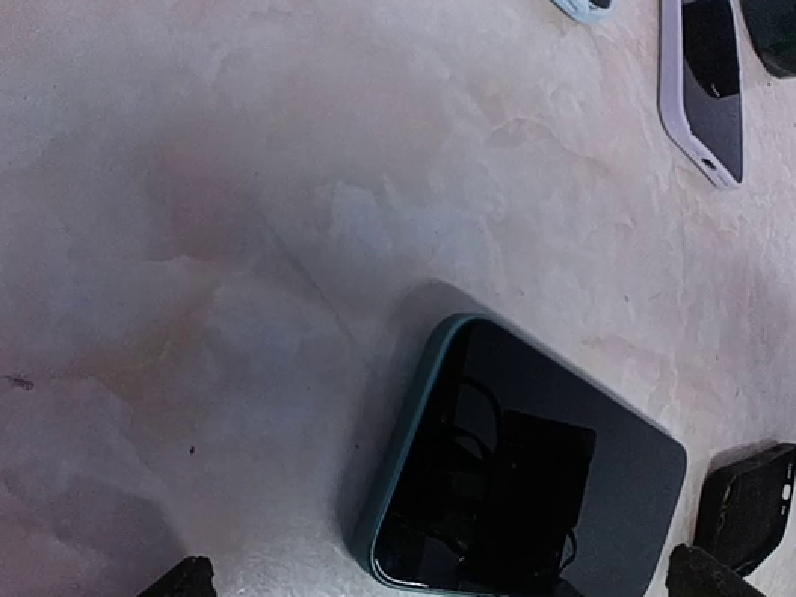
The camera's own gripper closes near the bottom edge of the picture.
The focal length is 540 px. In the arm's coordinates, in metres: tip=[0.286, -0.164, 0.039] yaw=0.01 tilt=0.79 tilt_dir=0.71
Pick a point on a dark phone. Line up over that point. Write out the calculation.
Dark phone: pixel (746, 496)
Spot straight below the gripper: (373, 549)
Offset right in the image: about 0.239 m
Offset up in the image: about -0.048 m, after correcting for the viewing angle (in raw pixels, the point is above the landing spot)
Image right, in the arm's axes = (cos(yaw), sin(yaw)) = (cos(0.01), sin(0.01)) = (1.000, 0.010)
Image up, in the arm's axes = (-sin(yaw), cos(yaw)) = (-0.010, 1.000)
Move = offset right * image right + offset up * image up = 0.239 * (1.000, 0.010) + (-0.048) * (-0.010, 1.000) = (0.239, -0.046) m
Target = tip + move = (0.286, -0.164) + (0.239, -0.046) = (0.525, -0.210) m
Distance to move = sqrt(0.239^2 + (-0.046)^2) = 0.243 m
Already lined up (within 0.02 m)? 0.243 >= 0.02, so no
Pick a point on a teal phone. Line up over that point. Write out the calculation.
Teal phone: pixel (526, 488)
Spot straight below the gripper: (373, 549)
Offset right in the image: about 0.049 m
Offset up in the image: about 0.005 m
Image right, in the arm's axes = (cos(yaw), sin(yaw)) = (cos(0.01), sin(0.01)) = (1.000, 0.010)
Image up, in the arm's axes = (-sin(yaw), cos(yaw)) = (-0.010, 1.000)
Move = offset right * image right + offset up * image up = 0.049 * (1.000, 0.010) + 0.005 * (-0.010, 1.000) = (0.049, 0.005) m
Target = tip + move = (0.286, -0.164) + (0.049, 0.005) = (0.335, -0.159) m
Distance to move = sqrt(0.049^2 + 0.005^2) = 0.049 m
Already lined up (within 0.02 m)? 0.049 >= 0.02, so no
